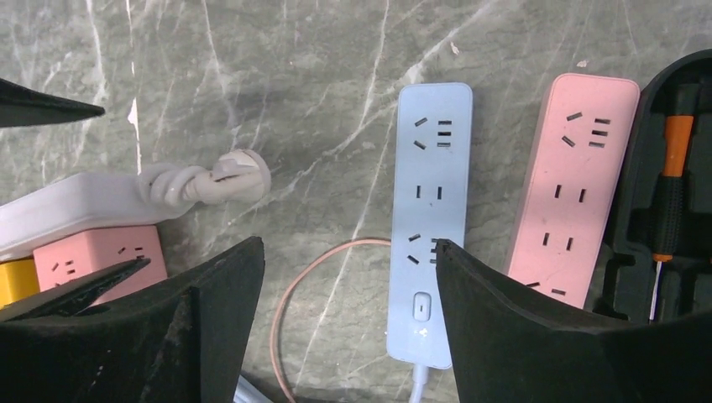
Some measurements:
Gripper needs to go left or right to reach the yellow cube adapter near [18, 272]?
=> Left.
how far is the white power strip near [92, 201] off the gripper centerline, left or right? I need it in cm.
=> Left: 16.5 centimeters.
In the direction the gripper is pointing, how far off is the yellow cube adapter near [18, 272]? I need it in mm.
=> 52 millimeters.
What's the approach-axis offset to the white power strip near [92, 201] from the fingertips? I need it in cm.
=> 6.4 centimeters.
